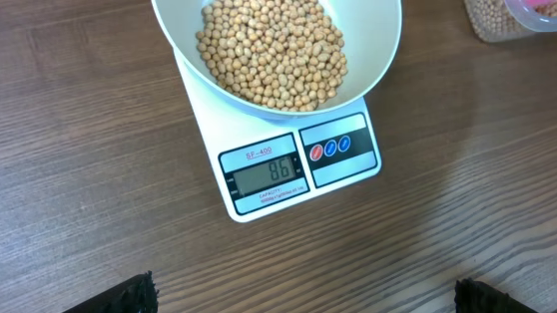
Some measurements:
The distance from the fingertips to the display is 19.6 centimetres.
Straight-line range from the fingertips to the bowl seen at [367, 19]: 24.0 centimetres.
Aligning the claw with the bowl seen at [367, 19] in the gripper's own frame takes 4.4 centimetres right and 7.4 centimetres up.
